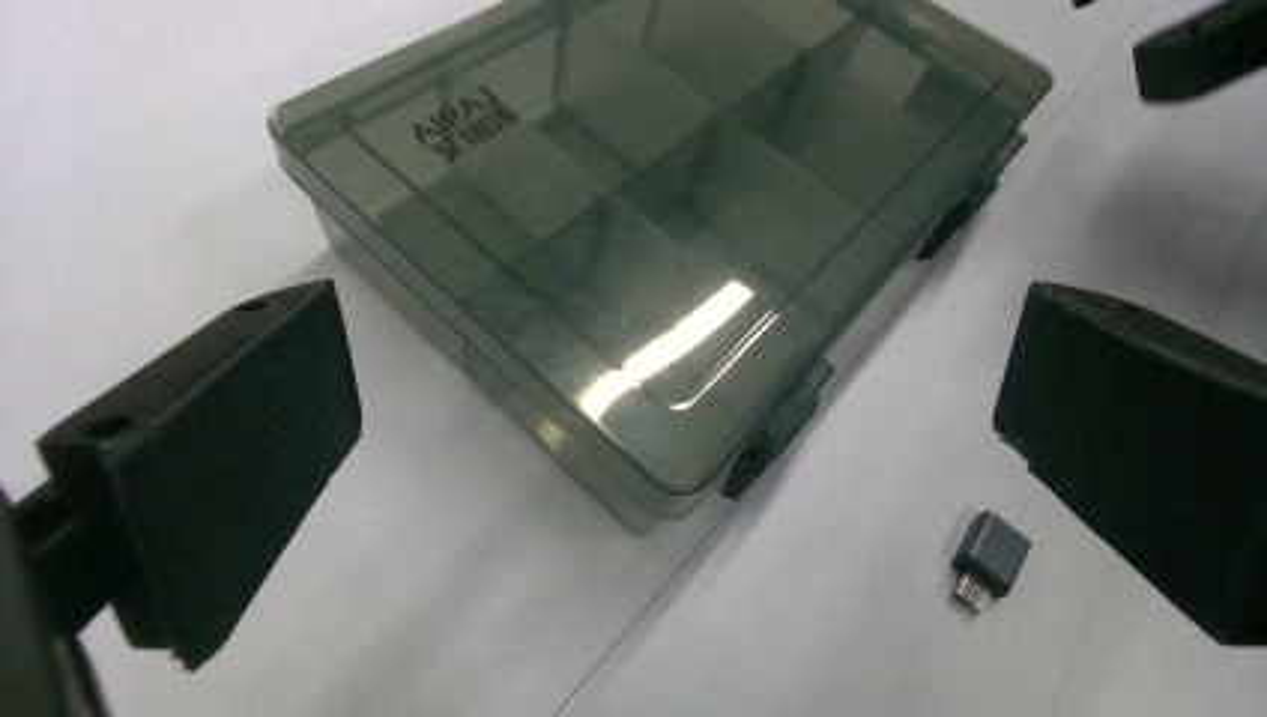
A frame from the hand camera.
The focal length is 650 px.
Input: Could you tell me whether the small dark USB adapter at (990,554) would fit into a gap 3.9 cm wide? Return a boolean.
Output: true
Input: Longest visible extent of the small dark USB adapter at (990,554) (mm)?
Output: Looks like 25 mm.
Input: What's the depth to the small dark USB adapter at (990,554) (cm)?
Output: Depth: 17.2 cm.
